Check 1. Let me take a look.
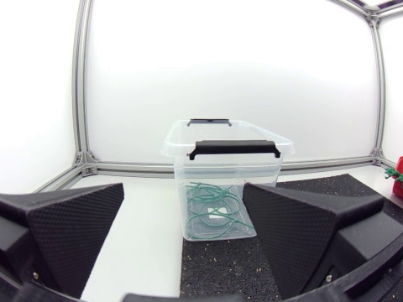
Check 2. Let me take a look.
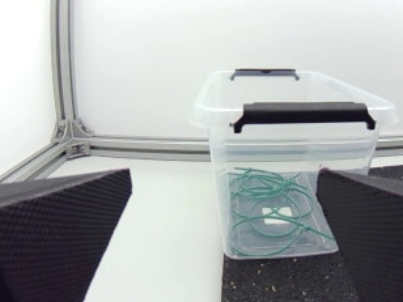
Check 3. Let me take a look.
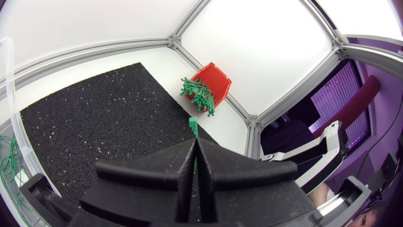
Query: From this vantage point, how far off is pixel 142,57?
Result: 56.5 cm
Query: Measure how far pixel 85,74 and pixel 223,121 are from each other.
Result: 59.3 cm
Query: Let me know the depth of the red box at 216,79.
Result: 70.0 cm
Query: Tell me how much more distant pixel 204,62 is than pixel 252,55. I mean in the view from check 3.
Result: 11.7 cm
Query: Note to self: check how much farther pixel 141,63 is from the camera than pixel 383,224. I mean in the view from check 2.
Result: 54.9 cm
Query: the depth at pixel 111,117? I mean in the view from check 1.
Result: 58.7 cm
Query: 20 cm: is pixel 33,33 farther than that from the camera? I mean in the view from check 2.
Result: yes
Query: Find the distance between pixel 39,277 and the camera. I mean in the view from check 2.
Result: 5.3 cm
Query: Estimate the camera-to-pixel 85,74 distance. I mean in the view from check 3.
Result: 33.0 cm
